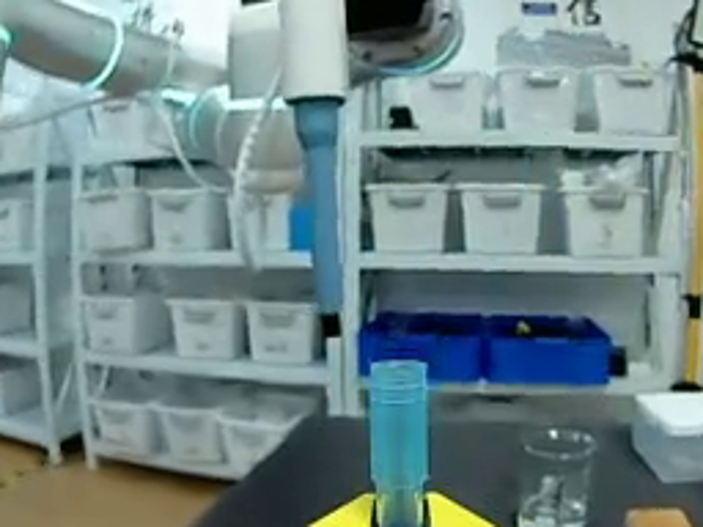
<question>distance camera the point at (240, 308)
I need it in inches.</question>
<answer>The camera is 84.9 in from the point at (240, 308).</answer>
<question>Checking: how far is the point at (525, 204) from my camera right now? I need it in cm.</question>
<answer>Close to 183.2 cm.</answer>
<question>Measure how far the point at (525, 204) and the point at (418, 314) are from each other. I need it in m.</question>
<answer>~0.745 m</answer>
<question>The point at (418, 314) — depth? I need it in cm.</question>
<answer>Approximately 238.6 cm.</answer>
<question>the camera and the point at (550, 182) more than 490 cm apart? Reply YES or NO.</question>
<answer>NO</answer>
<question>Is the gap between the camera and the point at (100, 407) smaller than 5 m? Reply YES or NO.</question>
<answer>YES</answer>
